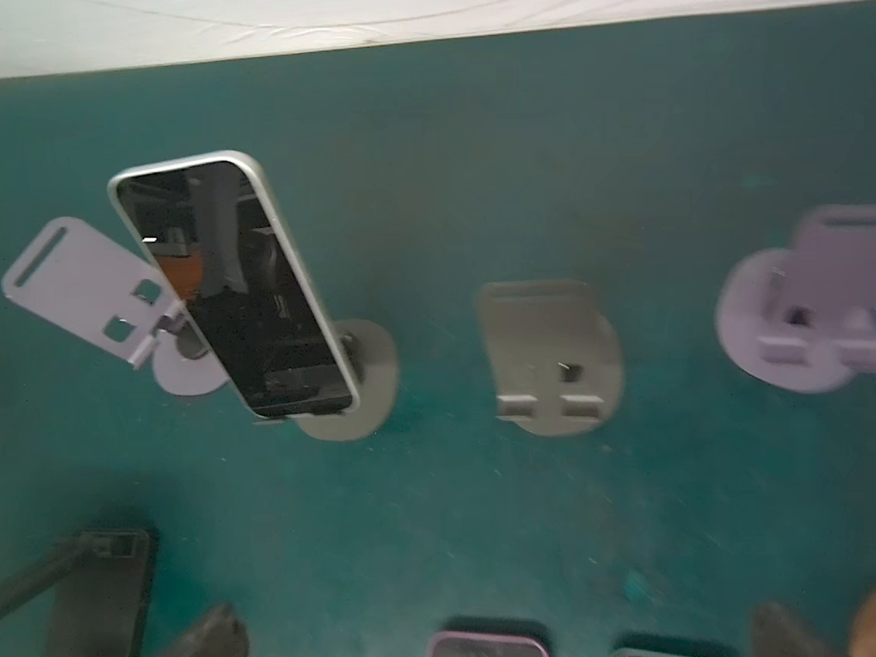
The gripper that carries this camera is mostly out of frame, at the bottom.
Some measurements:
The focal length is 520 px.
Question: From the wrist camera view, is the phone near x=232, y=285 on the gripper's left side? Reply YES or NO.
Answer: YES.

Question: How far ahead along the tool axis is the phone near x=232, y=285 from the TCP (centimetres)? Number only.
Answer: 18

